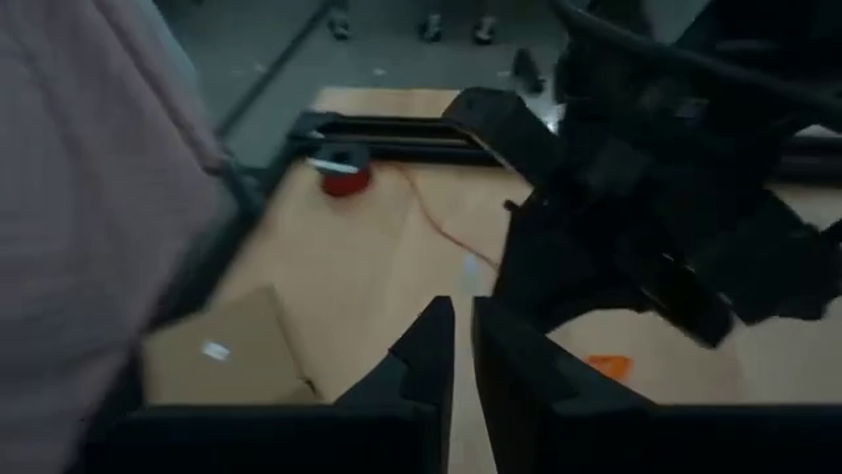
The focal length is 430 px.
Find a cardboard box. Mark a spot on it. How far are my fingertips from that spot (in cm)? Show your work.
Where the fingertips would meet: at (463, 315), depth ≈ 11.0 cm
Cardboard box: at (220, 361), depth ≈ 31.2 cm
Forward = object depth − fingertip depth = 31.2 − 11.0 = 20.2 cm
Right of the fingertips ≈ -16.0 cm
Down from the fingertips ≈ 7.0 cm
Distance = √(forward² + right² + down²) = √(20.2² + (-16.0)² + 7.0²) = 26.7 cm
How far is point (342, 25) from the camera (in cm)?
248.3
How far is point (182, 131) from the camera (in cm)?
113.9
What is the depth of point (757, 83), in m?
0.149
